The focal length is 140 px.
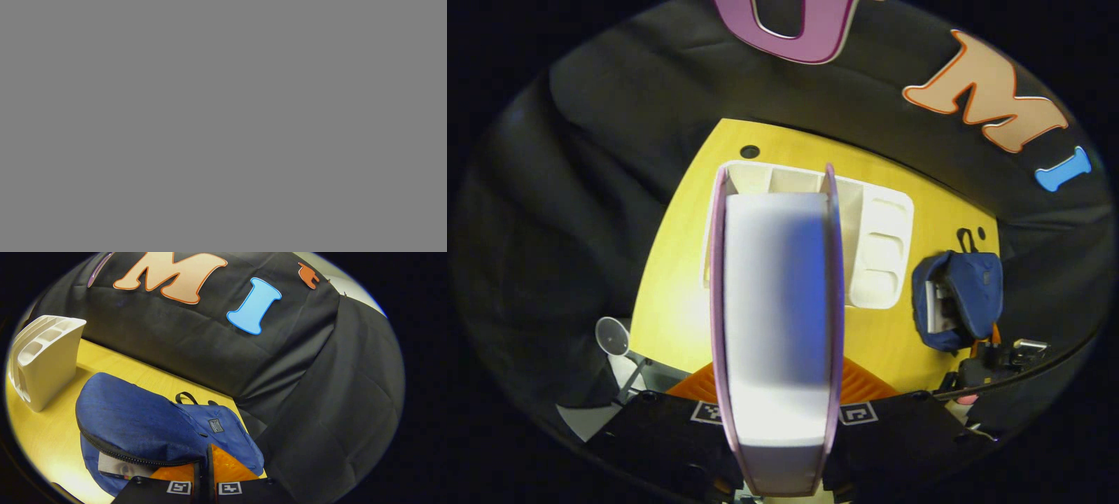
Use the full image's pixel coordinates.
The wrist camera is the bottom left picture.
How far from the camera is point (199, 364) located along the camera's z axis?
52.4cm

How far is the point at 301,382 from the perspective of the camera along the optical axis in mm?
697

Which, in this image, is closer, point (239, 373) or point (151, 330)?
point (151, 330)

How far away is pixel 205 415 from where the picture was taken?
1.095 feet

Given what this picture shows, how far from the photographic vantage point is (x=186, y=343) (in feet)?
1.526

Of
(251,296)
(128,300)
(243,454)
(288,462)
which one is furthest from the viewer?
(288,462)

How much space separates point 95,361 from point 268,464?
42.21 inches

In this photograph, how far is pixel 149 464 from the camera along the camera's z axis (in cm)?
7.5

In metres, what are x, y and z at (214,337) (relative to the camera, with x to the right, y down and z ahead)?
(-0.030, -0.172, 0.477)

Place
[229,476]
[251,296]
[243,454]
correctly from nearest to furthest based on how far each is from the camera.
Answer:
1. [229,476]
2. [243,454]
3. [251,296]

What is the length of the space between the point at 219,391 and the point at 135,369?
0.383 m

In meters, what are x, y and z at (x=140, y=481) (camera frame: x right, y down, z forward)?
(-0.051, 0.076, 0.047)

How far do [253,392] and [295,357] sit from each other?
11.94 inches

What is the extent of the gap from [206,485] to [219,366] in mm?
500

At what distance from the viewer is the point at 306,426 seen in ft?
1.971

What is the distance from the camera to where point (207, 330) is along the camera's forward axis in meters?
0.457

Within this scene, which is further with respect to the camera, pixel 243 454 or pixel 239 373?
pixel 239 373

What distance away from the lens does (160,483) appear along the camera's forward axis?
0.171 ft

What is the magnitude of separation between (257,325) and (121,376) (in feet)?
1.779

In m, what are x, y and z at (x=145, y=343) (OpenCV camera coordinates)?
(-0.285, -0.157, 0.425)

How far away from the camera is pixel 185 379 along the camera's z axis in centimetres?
55.1

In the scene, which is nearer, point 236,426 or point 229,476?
point 229,476

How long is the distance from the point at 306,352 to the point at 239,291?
18.97 inches
